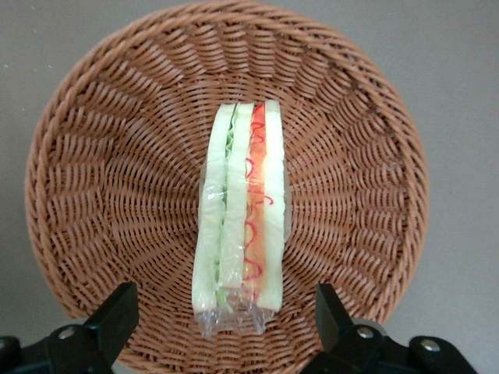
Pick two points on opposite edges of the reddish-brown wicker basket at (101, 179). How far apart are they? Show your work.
Physical span: about 29.0 cm
Opposite edges: (25, 186), (428, 186)
Span in pixels = 428 - 25 = 403 px
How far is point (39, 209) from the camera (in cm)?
21.9
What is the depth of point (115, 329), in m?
0.12
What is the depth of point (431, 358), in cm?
9.0
